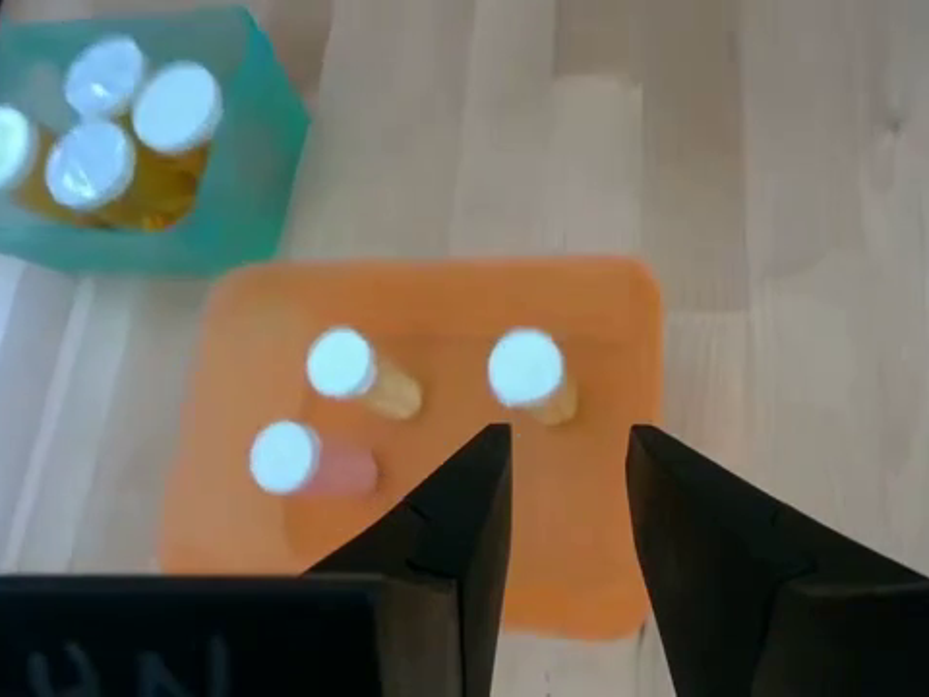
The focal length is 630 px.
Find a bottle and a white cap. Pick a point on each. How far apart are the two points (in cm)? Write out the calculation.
Bottle: pixel (111, 181), depth ≈ 29.9 cm
White cap: pixel (177, 115), depth ≈ 29.9 cm
Offset in the image plane ≈ 4.5 cm
Depth offset = 29.9 - 29.9 = 0.0 cm
Total distance = √(offset in the image plane² + depth offset²) = √(4.5² + 0.0²) = 4.5 cm
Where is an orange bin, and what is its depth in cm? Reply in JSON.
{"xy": [434, 310], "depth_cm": 28.1}
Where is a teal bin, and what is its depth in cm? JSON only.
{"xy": [227, 235], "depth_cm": 30.5}
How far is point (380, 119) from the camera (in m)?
0.36
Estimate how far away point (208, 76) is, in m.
0.30
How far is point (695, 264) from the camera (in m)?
0.29
